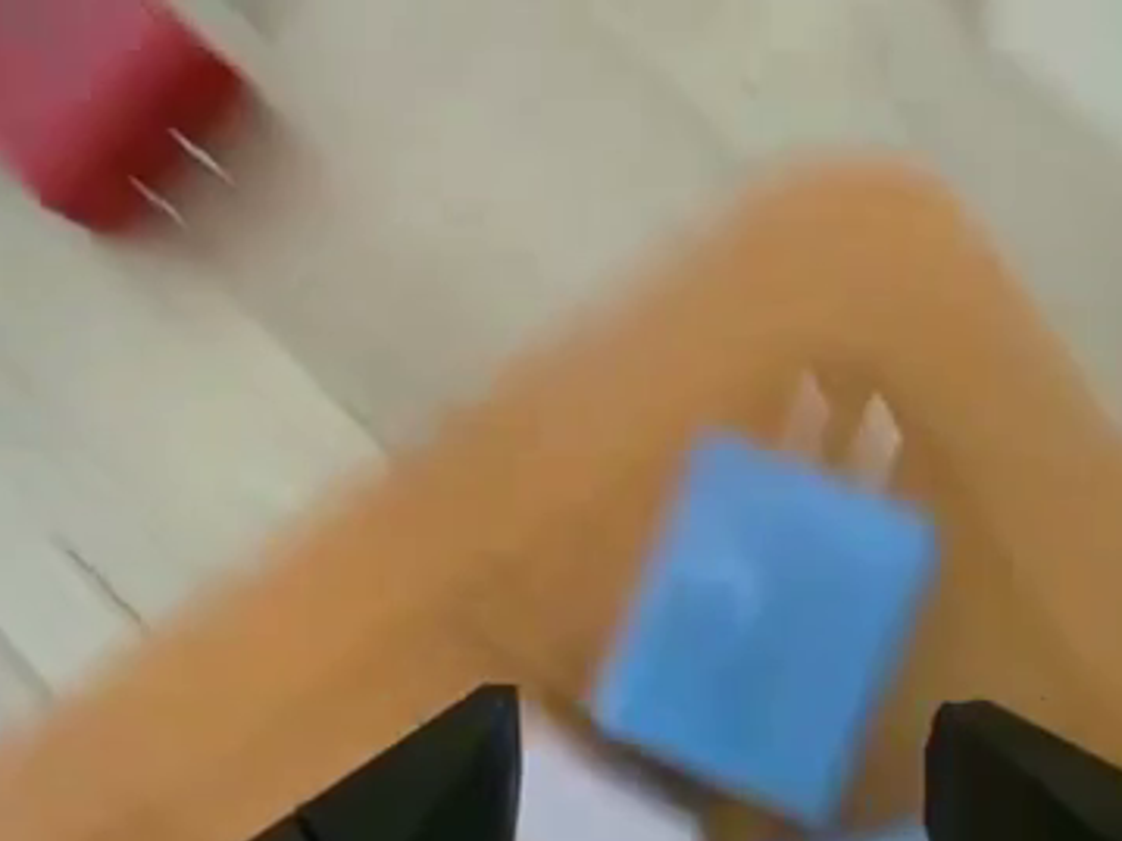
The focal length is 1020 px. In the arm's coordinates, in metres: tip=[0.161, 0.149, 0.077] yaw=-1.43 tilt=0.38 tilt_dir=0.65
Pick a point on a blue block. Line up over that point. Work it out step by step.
Blue block: pixel (789, 567)
Where the gripper would land: (771, 656)
Offset right in the image ≈ 0.003 m
Offset up in the image ≈ 0.015 m
Image right, in the arm's axes = (cos(yaw), sin(yaw)) = (cos(-1.43), sin(-1.43)) = (0.140, -0.990)
Image up, in the arm's axes = (-sin(yaw), cos(yaw)) = (0.990, 0.140)
Move = offset right · image right + offset up · image up = 0.003 · (0.140, -0.990) + 0.015 · (0.990, 0.140) = (0.015, -0.001) m
New position = tip + move = (0.161, 0.149) + (0.015, -0.001) = (0.176, 0.148) m
Distance to move = √(0.015² + (-0.001)²) = 0.015 m
Lined up already (within 0.02 m)? 0.015 < 0.02, so yes
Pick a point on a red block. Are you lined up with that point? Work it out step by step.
Red block: pixel (82, 79)
Where the gripper would land: (771, 656)
Offset right in the image ≈ -0.132 m
Offset up in the image ≈ 0.109 m
Image right, in the arm's axes = (cos(yaw), sin(yaw)) = (cos(-1.43), sin(-1.43)) = (0.140, -0.990)
Image up, in the arm's axes = (-sin(yaw), cos(yaw)) = (0.990, 0.140)
Move = offset right · image right + offset up · image up = -0.132 · (0.140, -0.990) + 0.109 · (0.990, 0.140) = (0.089, 0.146) m
New position = tip + move = (0.161, 0.149) + (0.089, 0.146) = (0.250, 0.295) m
Distance to move = √(0.089² + 0.146²) = 0.171 m
Lined up (within 0.02 m)? 0.171 ≥ 0.02, so no
